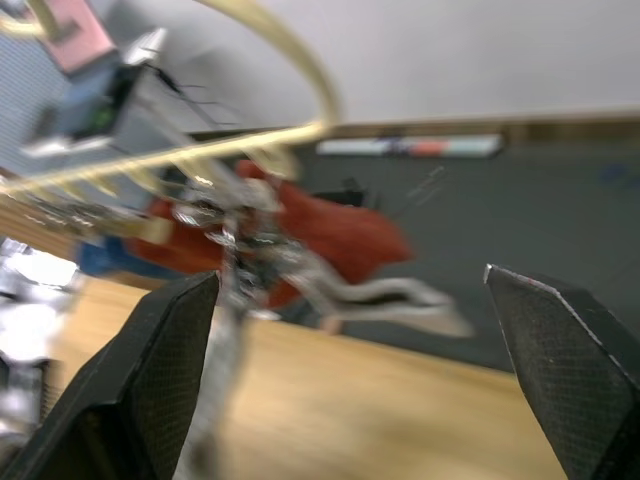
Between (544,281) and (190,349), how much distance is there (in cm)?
7.7

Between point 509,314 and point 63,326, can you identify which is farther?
point 63,326

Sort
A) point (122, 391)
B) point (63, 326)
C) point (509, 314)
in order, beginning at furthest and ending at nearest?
point (63, 326), point (509, 314), point (122, 391)

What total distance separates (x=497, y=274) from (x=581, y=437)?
4.2cm

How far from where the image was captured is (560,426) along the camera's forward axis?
7.3cm

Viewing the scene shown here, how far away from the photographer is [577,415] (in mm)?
68

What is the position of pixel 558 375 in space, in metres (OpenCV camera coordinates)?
(0.046, 0.026, 0.074)

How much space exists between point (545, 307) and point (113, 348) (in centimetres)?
8.3

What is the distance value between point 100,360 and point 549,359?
0.083m

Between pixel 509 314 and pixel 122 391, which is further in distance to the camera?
pixel 509 314

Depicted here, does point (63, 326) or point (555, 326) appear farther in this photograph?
point (63, 326)

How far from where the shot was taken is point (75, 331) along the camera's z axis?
23.86 inches

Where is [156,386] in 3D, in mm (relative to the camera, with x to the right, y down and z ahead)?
(-28, 25, 66)

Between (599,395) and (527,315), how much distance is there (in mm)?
24

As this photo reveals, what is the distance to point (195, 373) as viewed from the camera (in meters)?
0.086

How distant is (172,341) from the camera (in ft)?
0.238

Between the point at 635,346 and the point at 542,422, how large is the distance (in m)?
0.028

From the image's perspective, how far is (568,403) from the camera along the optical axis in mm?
71

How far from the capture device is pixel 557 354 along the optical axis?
7.4cm

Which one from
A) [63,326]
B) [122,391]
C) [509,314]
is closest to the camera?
[122,391]

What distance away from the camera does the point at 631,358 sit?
2.38 inches

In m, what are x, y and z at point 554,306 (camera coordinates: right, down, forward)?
(0.046, 0.013, 0.076)

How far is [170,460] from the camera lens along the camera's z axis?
0.072 m
